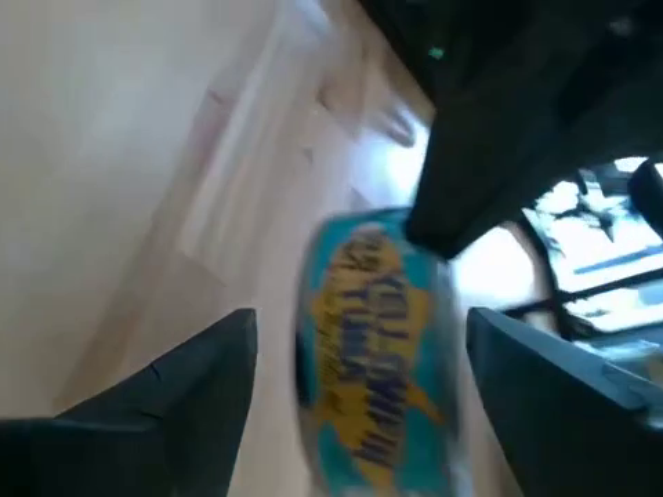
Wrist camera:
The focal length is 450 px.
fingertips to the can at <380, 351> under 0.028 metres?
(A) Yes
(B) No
A
